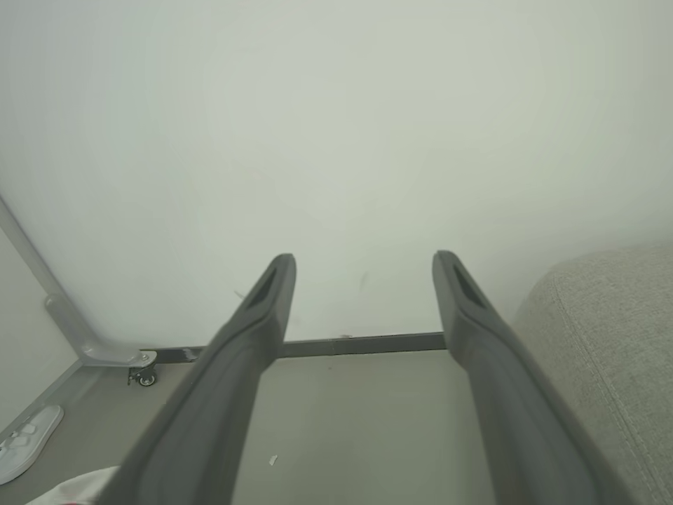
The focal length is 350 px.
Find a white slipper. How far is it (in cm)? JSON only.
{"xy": [17, 453], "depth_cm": 65.8}
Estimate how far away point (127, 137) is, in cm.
57.6
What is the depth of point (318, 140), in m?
0.533
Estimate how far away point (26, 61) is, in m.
0.531
